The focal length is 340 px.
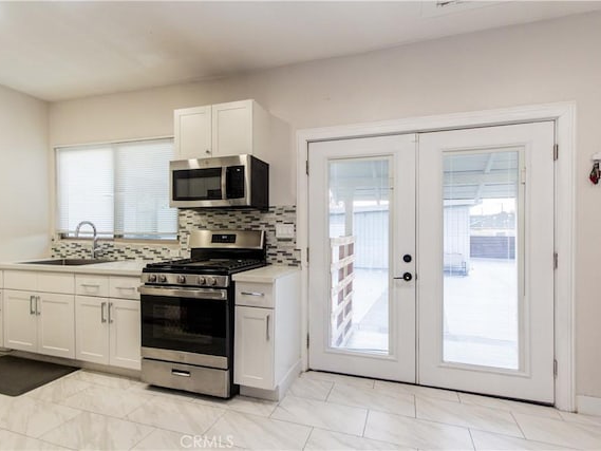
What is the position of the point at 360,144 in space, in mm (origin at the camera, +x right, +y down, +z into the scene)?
(487, -658, 2724)

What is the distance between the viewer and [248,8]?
85.2 inches

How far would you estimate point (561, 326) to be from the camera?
7.47ft

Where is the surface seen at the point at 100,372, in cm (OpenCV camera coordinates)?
(-167, 123, 279)

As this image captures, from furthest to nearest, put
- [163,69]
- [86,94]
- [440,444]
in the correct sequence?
1. [86,94]
2. [163,69]
3. [440,444]

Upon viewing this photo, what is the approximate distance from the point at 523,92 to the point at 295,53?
1.69 metres

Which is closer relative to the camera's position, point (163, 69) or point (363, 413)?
point (363, 413)

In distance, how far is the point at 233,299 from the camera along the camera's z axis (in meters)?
2.35

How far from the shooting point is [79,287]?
2787 millimetres

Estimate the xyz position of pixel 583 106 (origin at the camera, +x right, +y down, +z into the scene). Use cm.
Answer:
(186, -78, 223)

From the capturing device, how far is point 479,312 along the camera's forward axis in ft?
8.10

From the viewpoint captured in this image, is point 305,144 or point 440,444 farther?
point 305,144

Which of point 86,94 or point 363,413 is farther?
point 86,94

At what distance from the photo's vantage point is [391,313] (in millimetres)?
2660

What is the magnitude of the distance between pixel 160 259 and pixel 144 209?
0.55 m

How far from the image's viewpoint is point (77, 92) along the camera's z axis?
11.4 feet

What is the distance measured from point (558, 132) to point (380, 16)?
1422mm

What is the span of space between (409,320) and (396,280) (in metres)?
0.32

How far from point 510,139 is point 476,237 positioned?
716 mm

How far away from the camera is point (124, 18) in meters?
2.26

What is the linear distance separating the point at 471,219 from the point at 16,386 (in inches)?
142

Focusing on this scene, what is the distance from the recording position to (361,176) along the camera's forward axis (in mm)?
2736

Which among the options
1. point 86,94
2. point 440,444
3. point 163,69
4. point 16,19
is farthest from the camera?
point 86,94
